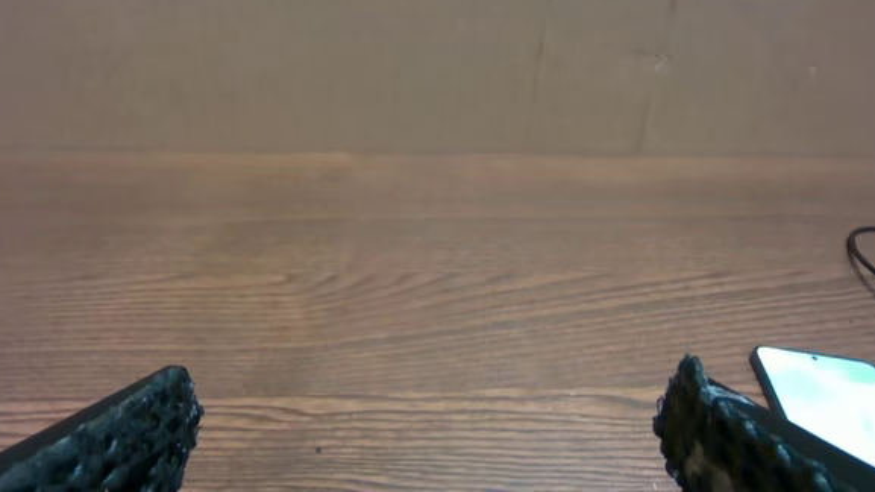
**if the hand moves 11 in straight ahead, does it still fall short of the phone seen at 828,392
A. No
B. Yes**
A.

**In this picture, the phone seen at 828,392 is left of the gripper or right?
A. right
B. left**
A.

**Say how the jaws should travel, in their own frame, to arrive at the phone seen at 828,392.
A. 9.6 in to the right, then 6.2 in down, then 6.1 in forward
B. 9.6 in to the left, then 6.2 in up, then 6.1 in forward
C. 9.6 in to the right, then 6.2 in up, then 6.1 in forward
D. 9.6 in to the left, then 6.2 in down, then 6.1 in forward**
A.

